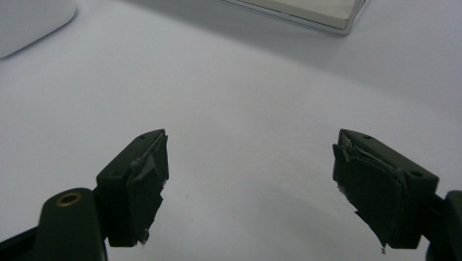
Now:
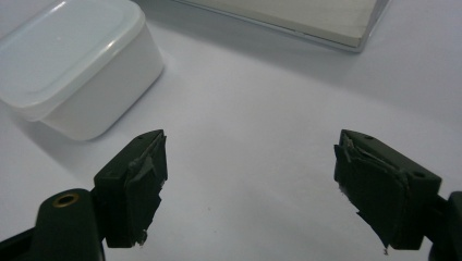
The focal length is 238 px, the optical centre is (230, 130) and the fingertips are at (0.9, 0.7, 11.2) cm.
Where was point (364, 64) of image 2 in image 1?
[351, 48]
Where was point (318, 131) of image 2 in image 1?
[307, 120]
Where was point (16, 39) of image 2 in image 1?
out of view
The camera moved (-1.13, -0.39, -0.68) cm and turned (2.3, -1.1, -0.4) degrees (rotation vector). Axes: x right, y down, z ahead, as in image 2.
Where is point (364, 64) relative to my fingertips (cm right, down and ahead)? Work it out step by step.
Same point in image 1: (351, 48)
Lens distortion: small
With the camera's turn undone = (351, 48) rotated by (-2.3, 1.1, 0.4) degrees = (356, 59)
Disparity in x = 356 - 364 = -8 px, too small to triangulate
Depth by eye ~ 20.9 cm
Right of the camera = (x - centre x) * depth / focal length = (364 - 230) * 20.9 / 238 = 11.8 cm
Down from the camera = (y - centre y) * depth / focal length = (64 - 130) * 20.9 / 238 = -5.8 cm
Offset = (right, down, depth) - fingertips = (11.8, -5.8, 20.9) - (0.9, 0.7, 11.2) = (10.9, -6.5, 9.7) cm
If I closed now, would that point be between the fingertips? no
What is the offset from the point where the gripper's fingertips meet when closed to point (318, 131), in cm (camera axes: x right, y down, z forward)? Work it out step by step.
Same point in image 1: (307, 120)
Lens distortion: small
With the camera's turn undone = (307, 120) rotated by (-2.3, 1.1, 0.4) degrees = (312, 130)
Disparity in x = 312 - 318 = -6 px, too small to triangulate
Depth by eye ~ 18.5 cm
Right of the camera = (x - centre x) * depth / focal length = (318 - 230) * 18.5 / 238 = 6.8 cm
Down from the camera = (y - centre y) * depth / focal length = (131 - 130) * 18.5 / 238 = 0.1 cm
Offset = (right, down, depth) - fingertips = (6.8, 0.1, 18.5) - (0.9, 0.7, 11.2) = (5.9, -0.6, 7.3) cm
If I closed now, would that point be between the fingertips? no
